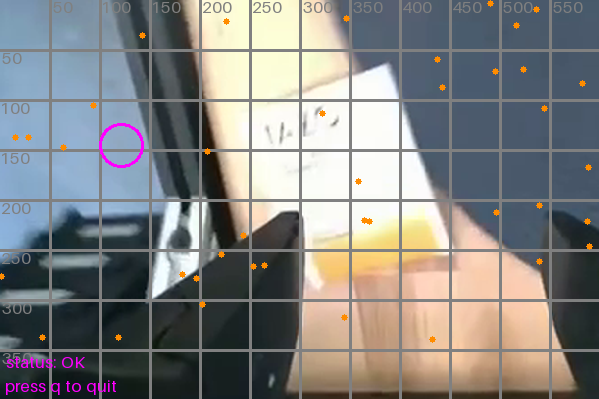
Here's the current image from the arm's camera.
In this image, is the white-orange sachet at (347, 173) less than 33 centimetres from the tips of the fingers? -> yes
